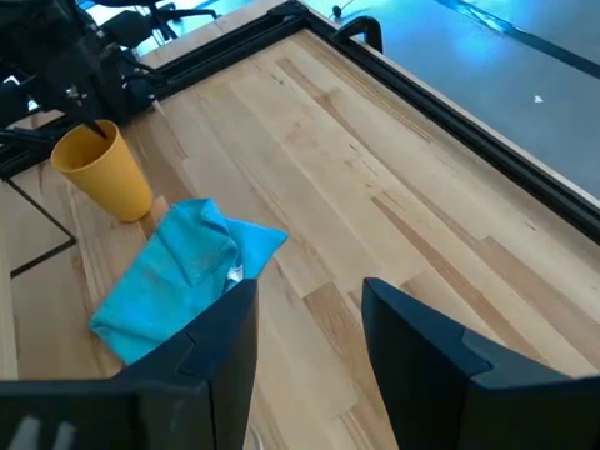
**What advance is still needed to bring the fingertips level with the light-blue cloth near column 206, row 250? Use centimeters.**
The fingertips would come level with the light-blue cloth near column 206, row 250 after a forward move of 34.5 cm.

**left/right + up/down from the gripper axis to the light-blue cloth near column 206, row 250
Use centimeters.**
To line the gripper up with the light-blue cloth near column 206, row 250 in its own frame, it should move 9.3 cm left and 13.9 cm down.

